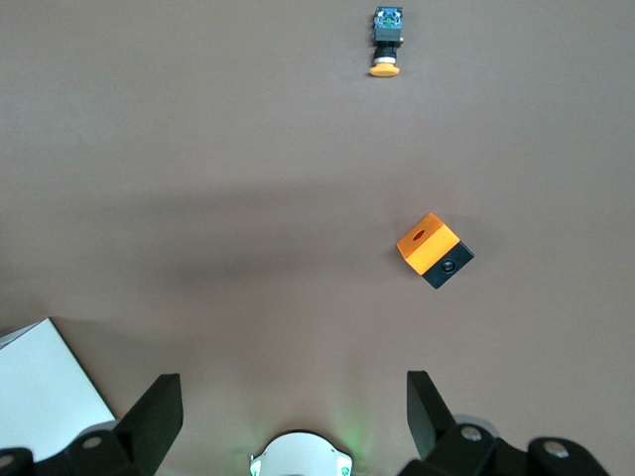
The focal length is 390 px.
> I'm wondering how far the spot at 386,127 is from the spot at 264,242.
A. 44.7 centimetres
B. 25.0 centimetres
B. 25.0 centimetres
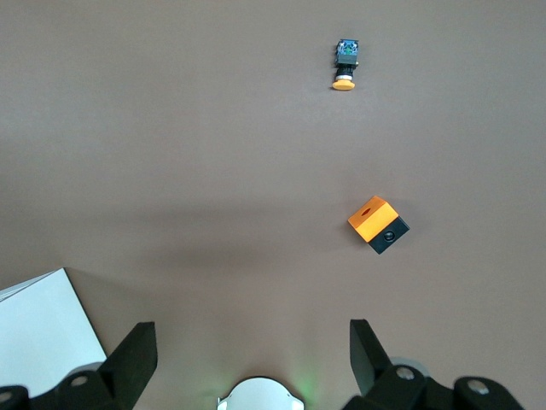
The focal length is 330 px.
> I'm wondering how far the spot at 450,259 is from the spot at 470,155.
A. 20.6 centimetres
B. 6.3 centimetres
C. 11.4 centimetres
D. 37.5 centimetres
A. 20.6 centimetres
